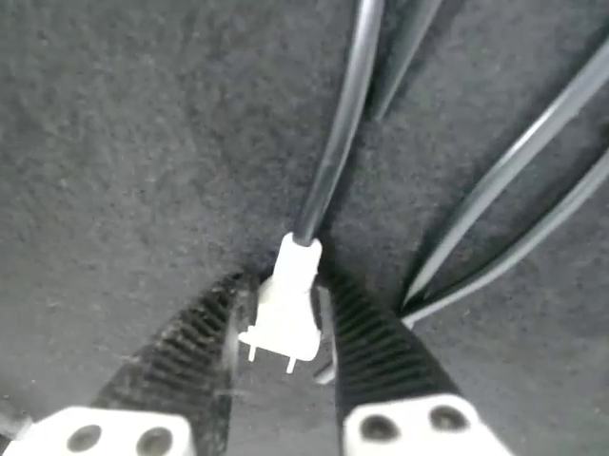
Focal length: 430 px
Which has the larger depth value, the small white two-prong plug seen at column 285, row 318 or the spot at column 100, row 334? spot at column 100, row 334
Looking at this photo, what's the depth of the spot at column 522, row 439, in cm? Number only. 15
How far is the spot at column 385, row 421 from where the picture was taken, in cm? Number only. 8
When you look at this picture and think about how far things are from the camera, which would you say is nearer, the spot at column 240, row 106 or the spot at column 497, row 364? spot at column 240, row 106
Quick one: depth of the spot at column 383, row 408, in cm? Number only. 8
